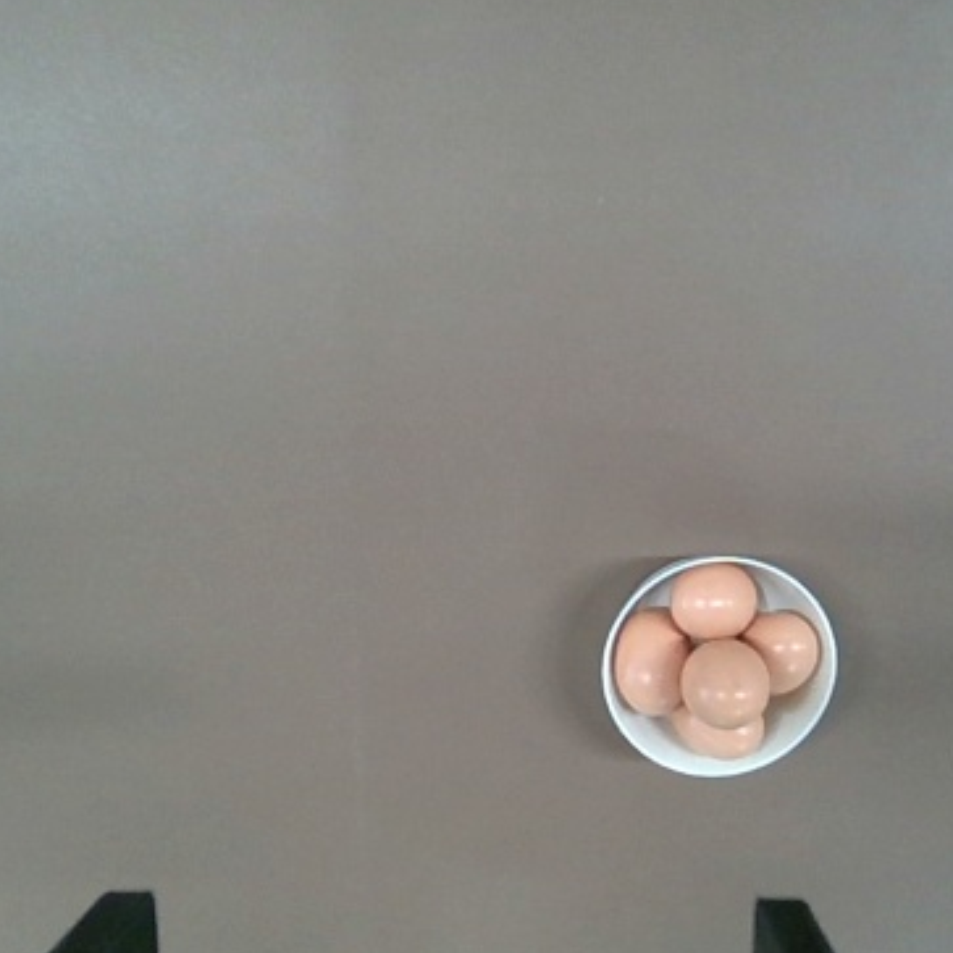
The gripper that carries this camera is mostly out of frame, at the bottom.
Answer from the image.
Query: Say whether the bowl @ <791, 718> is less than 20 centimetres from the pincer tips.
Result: no
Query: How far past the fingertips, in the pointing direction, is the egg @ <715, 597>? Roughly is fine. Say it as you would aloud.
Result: thirty-four centimetres
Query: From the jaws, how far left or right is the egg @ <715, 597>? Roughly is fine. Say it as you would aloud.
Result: ten centimetres right
